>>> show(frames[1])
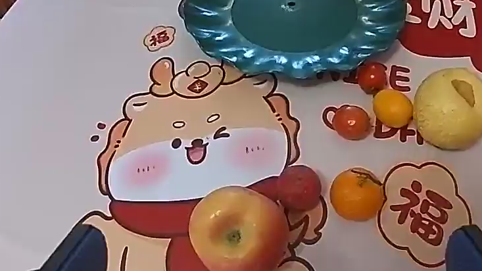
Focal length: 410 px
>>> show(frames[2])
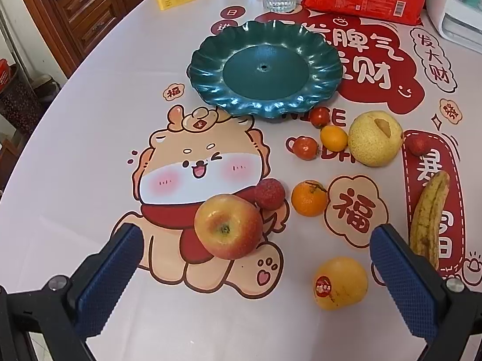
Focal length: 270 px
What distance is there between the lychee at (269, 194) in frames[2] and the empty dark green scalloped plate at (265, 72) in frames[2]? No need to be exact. approx. 8 inches
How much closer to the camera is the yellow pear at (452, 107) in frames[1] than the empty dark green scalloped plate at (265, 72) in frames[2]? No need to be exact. 5 inches
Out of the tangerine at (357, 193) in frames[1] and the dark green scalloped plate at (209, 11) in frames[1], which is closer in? the tangerine
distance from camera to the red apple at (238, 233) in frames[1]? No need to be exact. approx. 10 inches
